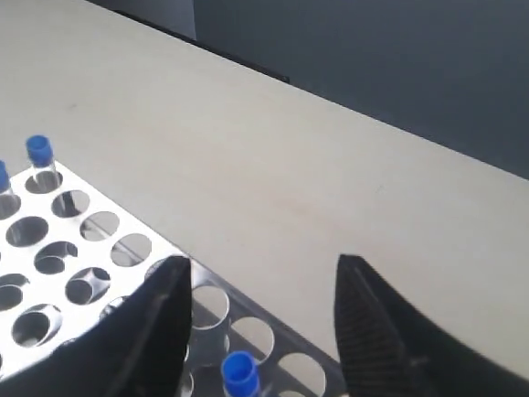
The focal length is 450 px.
vertically in the picture, does the blue-capped tube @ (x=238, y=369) go down or up to reach the blue cap @ (x=40, y=151)? Up.
Horizontal direction for moving the blue-capped tube to the blue cap @ (x=40, y=151)? (left/right) Left.
